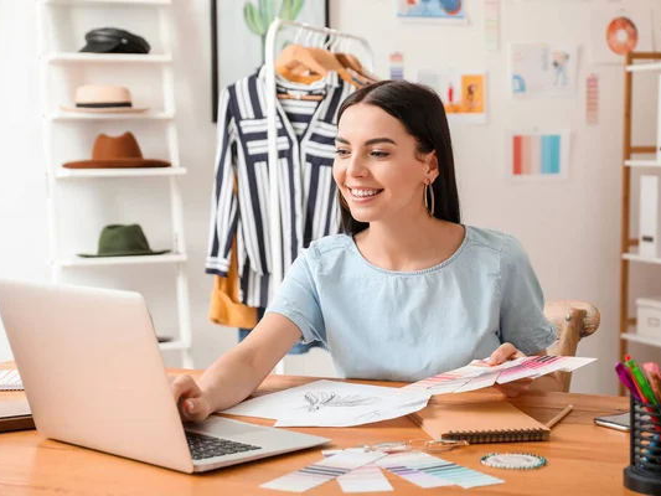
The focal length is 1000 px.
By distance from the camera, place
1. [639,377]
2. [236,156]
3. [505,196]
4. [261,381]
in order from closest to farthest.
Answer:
[639,377]
[261,381]
[236,156]
[505,196]

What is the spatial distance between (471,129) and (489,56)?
1.01 ft

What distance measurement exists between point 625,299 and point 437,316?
2.63m

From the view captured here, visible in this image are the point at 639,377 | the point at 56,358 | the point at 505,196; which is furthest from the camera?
the point at 505,196

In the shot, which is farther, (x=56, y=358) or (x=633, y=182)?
(x=633, y=182)

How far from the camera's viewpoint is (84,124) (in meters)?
3.58

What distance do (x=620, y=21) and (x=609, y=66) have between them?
0.20 m

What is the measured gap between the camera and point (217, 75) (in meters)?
3.68

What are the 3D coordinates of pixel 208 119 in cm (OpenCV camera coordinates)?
(-45, -48, 371)

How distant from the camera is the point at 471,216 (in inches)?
164

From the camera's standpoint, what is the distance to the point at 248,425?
1.46 m

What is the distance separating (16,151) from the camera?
3.57 m

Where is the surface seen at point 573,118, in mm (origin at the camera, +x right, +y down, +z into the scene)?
(1038, -554, 4266)

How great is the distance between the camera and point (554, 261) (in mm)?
4302

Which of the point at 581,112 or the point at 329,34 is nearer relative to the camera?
the point at 329,34

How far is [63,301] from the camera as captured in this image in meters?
1.34

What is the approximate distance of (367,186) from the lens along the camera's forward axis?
5.95 ft

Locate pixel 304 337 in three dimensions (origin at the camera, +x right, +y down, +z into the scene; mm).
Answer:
(-49, 170, 1895)

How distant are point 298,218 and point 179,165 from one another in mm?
712

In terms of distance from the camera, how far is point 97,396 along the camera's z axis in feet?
4.42

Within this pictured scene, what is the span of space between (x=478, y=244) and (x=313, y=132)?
4.32ft

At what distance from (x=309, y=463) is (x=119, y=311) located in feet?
1.02

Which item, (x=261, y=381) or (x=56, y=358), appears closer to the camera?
(x=56, y=358)
